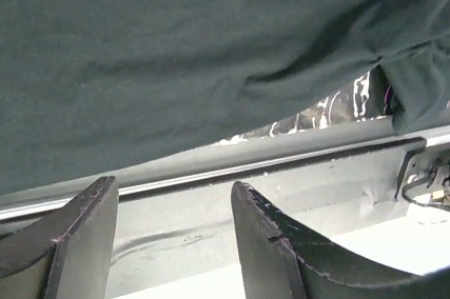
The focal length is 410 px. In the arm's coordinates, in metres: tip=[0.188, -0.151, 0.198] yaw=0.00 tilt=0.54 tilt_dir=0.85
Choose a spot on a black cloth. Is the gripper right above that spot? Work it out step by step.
Black cloth: pixel (46, 32)
Going straight down, the gripper lands at: (86, 54)
Offset right in the image ≈ -0.026 m
Offset up in the image ≈ 0.019 m
Image right, in the arm's axes = (cos(yaw), sin(yaw)) = (cos(0.00), sin(0.00)) = (1.000, 0.000)
Image up, in the arm's axes = (-sin(yaw), cos(yaw)) = (0.000, 1.000)
Move = offset right × image right + offset up × image up = -0.026 × (1.000, 0.000) + 0.019 × (0.000, 1.000) = (-0.026, 0.019) m
New position = tip + move = (0.188, -0.151) + (-0.026, 0.019) = (0.162, -0.132) m
Length of the move = √((-0.026)² + 0.019²) = 0.032 m
Lined up (within 0.02 m)? 0.032 ≥ 0.02, so no
